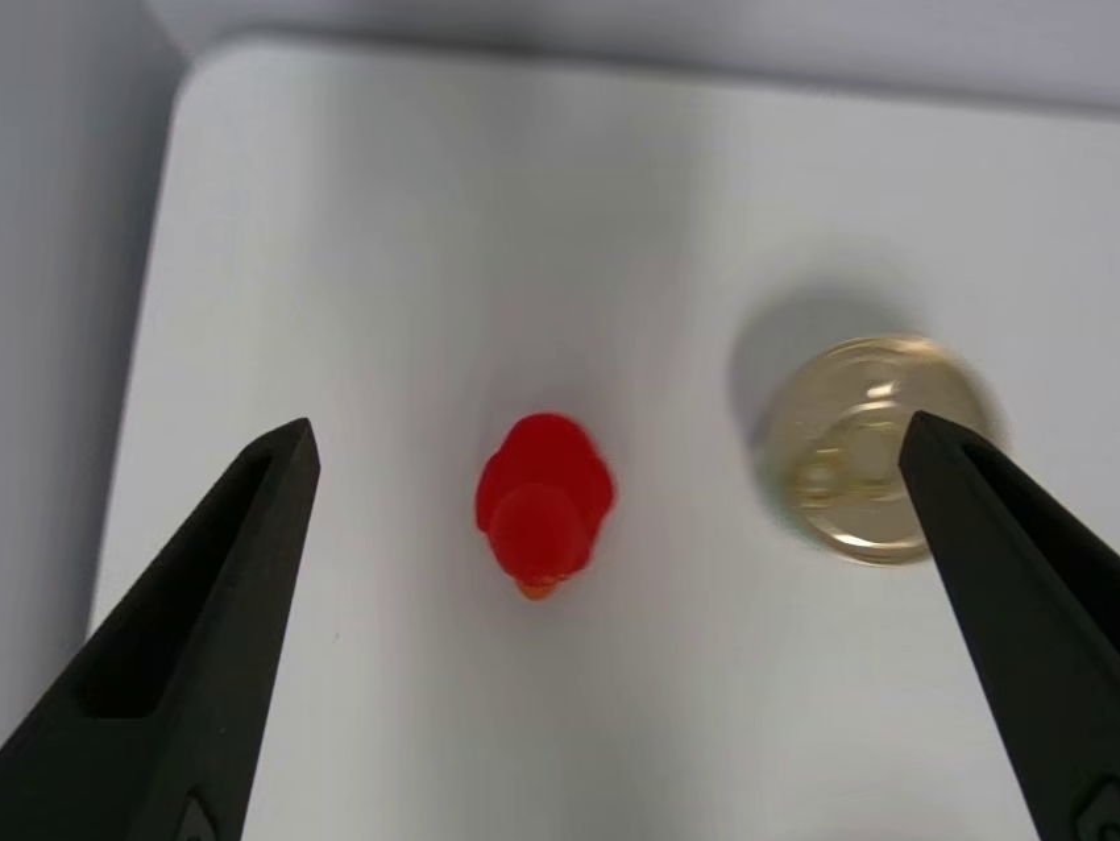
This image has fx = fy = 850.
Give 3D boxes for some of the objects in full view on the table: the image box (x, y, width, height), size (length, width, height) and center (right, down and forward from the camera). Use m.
- red plastic object: [476, 414, 139, 186]; [0.046, 0.045, 0.037]; [-0.005, 0.024, 0.261] m

